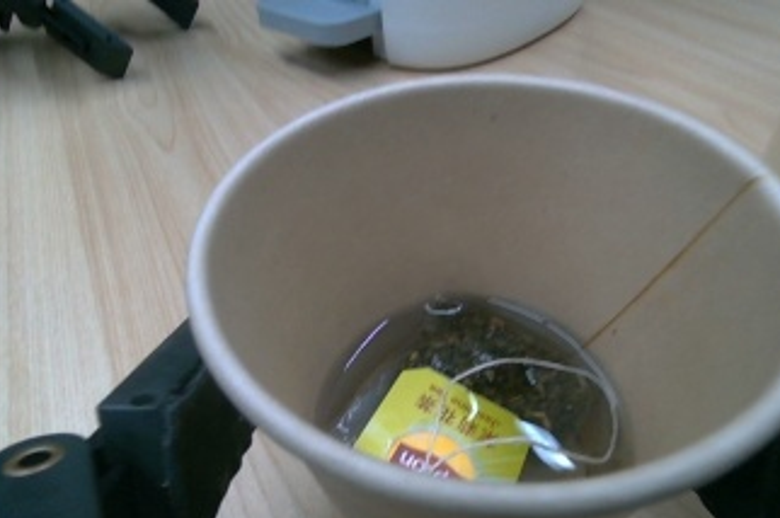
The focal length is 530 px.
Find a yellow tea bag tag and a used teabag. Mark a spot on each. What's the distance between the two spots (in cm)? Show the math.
Yellow tea bag tag: pixel (432, 427), depth ≈ 9.6 cm
Used teabag: pixel (468, 386), depth ≈ 9.9 cm
Gap across the image ≈ 1.0 cm
Depth gap = 9.9 - 9.6 = 0.3 cm
Straight-line distance = √(gap across the image² + depth gap²) = √(1.0² + 0.3²) = 1.0 cm
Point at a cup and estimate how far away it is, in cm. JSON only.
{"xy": [541, 192], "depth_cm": 9.6}
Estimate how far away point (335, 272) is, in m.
0.10
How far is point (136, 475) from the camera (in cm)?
6.3
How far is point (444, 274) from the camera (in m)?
0.11
